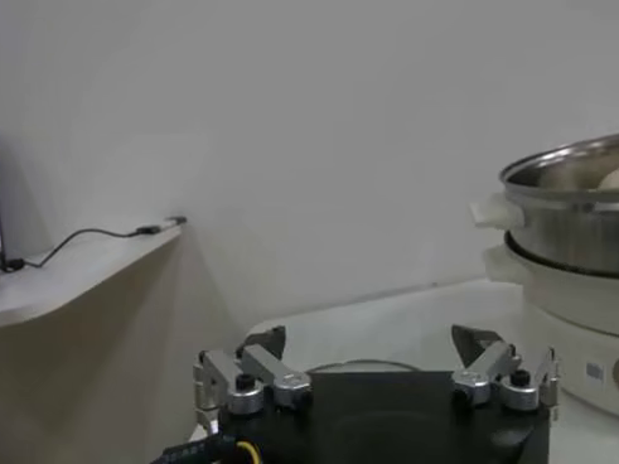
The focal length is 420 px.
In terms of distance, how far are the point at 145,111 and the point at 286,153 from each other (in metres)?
0.250

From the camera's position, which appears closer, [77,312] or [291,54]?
[291,54]

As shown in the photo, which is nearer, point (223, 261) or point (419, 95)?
point (419, 95)

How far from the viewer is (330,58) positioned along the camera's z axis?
0.660 metres

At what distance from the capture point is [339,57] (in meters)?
0.658

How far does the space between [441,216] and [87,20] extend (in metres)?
0.666

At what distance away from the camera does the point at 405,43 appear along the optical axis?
63.7 cm

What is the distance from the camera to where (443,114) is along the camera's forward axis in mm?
654

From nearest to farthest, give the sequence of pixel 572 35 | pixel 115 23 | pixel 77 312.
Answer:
pixel 572 35 → pixel 115 23 → pixel 77 312

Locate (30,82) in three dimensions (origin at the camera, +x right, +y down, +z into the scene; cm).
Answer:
(-47.0, -25.3, 74.6)

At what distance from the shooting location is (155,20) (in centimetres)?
69.0

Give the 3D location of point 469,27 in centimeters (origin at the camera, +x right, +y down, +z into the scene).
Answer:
(24.7, -31.5, 61.6)

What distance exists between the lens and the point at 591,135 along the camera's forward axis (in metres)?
0.627

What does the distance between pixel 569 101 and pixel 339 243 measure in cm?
43.9

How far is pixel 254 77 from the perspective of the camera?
68.7cm

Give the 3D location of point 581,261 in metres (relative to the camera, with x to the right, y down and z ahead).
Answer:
(0.226, 0.025, 0.321)

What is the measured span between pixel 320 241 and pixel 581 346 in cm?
45.9

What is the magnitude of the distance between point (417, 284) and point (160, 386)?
557 mm

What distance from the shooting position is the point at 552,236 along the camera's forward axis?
1.116 feet

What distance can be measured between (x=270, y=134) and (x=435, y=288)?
390 mm

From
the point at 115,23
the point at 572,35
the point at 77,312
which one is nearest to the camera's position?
the point at 572,35

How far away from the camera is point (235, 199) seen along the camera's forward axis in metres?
0.743
